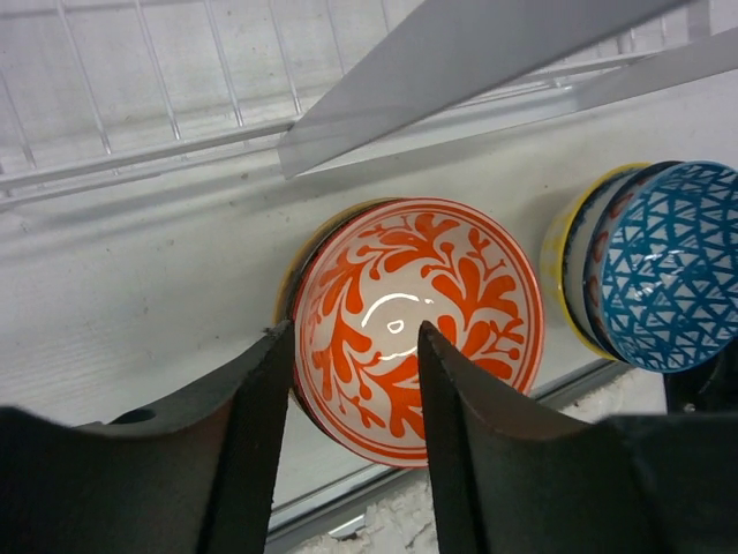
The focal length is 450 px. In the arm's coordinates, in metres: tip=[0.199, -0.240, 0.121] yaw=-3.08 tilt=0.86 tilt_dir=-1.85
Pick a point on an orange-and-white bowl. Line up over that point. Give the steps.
Orange-and-white bowl: pixel (392, 283)
Where the gripper would land: (314, 331)
Offset right in the picture ~ 0.045 m
Offset up in the picture ~ 0.019 m
Picture right, in the arm's axes = (cos(yaw), sin(yaw)) = (cos(-3.08), sin(-3.08)) = (-0.998, -0.062)
Picture up, in the arm's axes = (-sin(yaw), cos(yaw)) = (0.062, -0.998)
Move = offset right * picture right + offset up * picture up = 0.045 * (-0.998, -0.062) + 0.019 * (0.062, -0.998) = (-0.044, -0.022) m
Goal = tip + move = (0.199, -0.240) + (-0.044, -0.022) = (0.155, -0.262) m
Length of the move = sqrt((-0.044)**2 + (-0.022)**2) = 0.049 m
Lined up to begin with (within 0.02 m)? 0.049 >= 0.02, so no
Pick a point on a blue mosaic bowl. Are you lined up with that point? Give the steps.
Blue mosaic bowl: pixel (675, 266)
Where the gripper would land: (314, 331)
Offset right in the picture ~ 0.243 m
Offset up in the picture ~ 0.029 m
Picture right, in the arm's axes = (cos(yaw), sin(yaw)) = (cos(-3.08), sin(-3.08)) = (-0.998, -0.062)
Picture up, in the arm's axes = (-sin(yaw), cos(yaw)) = (0.062, -0.998)
Move = offset right * picture right + offset up * picture up = 0.243 * (-0.998, -0.062) + 0.029 * (0.062, -0.998) = (-0.241, -0.044) m
Goal = tip + move = (0.199, -0.240) + (-0.241, -0.044) = (-0.042, -0.284) m
Length of the move = sqrt((-0.241)**2 + (-0.044)**2) = 0.245 m
Lined up (within 0.02 m)? 0.245 >= 0.02, so no
